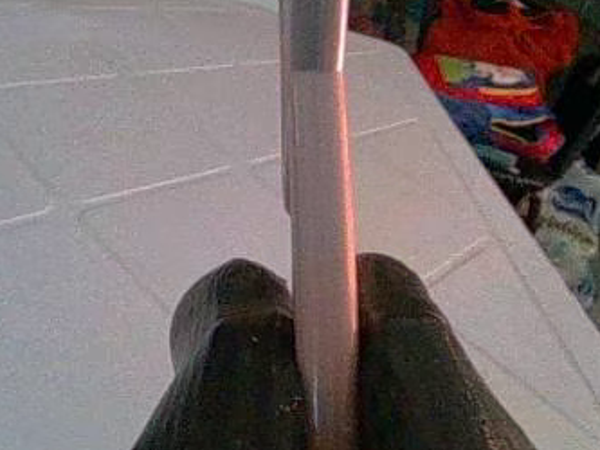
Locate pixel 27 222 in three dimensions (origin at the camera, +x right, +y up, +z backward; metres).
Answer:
(-0.095, 0.001, -0.249)

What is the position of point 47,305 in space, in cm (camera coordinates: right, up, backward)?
(-7.6, -2.4, -21.6)

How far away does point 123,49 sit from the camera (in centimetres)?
44.0

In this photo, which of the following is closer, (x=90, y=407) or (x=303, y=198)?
(x=303, y=198)

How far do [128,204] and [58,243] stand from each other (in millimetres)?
43

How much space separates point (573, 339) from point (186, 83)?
0.808 feet

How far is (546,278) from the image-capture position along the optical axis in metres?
0.357

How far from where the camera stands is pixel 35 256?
0.766 ft

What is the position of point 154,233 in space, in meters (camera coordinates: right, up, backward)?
(-0.054, -0.003, -0.269)

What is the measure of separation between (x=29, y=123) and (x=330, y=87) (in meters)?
0.259

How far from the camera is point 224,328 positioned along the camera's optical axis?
0.243 ft

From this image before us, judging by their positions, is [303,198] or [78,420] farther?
[78,420]

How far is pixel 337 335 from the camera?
76 millimetres

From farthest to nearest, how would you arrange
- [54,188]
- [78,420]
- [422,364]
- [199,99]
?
[199,99]
[54,188]
[78,420]
[422,364]

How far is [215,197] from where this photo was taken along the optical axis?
31.1cm

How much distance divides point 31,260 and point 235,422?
0.609 feet

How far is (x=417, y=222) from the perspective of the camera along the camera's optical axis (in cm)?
37.0

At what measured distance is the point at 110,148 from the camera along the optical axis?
0.318 metres

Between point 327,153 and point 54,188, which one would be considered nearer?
point 327,153

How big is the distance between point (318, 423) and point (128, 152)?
0.874 ft

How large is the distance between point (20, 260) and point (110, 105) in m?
0.149

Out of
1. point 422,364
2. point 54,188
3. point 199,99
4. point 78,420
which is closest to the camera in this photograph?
point 422,364

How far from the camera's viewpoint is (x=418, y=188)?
410 mm
